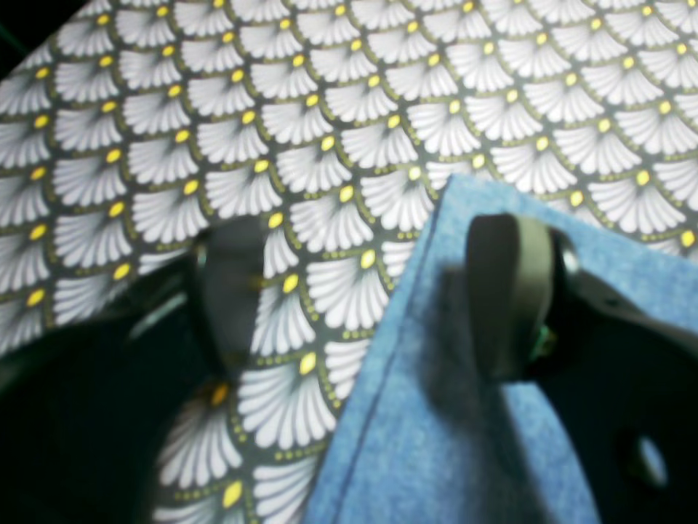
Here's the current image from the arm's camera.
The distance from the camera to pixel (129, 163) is 0.161 m.
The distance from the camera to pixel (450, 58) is 0.175 m.
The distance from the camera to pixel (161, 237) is 0.145 m.
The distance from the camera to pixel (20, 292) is 0.140 m.
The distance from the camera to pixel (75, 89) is 0.178 m.
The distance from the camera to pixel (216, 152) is 0.160 m.
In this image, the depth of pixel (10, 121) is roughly 0.173 m.
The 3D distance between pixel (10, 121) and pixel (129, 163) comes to 0.062 m.
